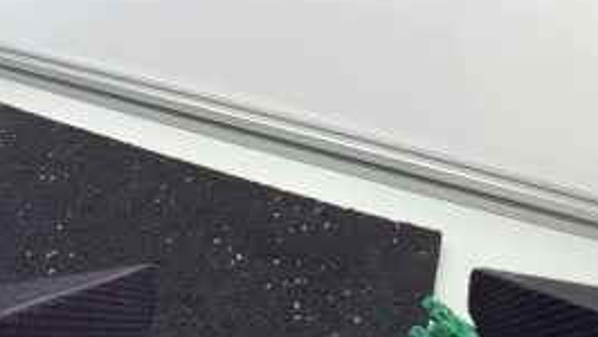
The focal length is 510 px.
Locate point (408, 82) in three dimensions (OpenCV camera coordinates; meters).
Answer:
(0.126, -0.100, 0.576)

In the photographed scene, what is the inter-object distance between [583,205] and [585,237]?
0.133 feet

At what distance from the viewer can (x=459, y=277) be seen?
0.469 m

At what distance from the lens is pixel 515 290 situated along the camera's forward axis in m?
0.082

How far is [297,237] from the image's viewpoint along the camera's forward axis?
47.6 cm

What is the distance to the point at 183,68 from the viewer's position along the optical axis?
0.659m

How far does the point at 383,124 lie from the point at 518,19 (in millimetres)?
205

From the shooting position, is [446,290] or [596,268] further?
[596,268]

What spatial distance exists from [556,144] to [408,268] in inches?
10.06

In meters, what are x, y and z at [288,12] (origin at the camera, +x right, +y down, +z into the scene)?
(-0.013, -0.182, 0.577)

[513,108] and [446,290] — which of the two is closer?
[446,290]

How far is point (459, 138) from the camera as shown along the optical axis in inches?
23.17

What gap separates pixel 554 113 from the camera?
0.535 m

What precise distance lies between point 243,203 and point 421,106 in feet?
0.779

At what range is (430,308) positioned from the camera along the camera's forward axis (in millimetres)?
319

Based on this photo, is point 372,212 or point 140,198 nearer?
point 140,198

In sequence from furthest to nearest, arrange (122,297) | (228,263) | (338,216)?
(338,216) > (228,263) > (122,297)

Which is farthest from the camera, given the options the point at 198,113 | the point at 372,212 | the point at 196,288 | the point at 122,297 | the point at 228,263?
the point at 198,113

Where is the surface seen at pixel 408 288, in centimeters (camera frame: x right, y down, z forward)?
(9.5, 10.6, 43.3)

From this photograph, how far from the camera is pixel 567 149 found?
54.9 cm

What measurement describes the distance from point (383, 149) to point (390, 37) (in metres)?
0.130

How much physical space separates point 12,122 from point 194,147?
0.800ft

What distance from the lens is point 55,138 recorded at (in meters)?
0.560
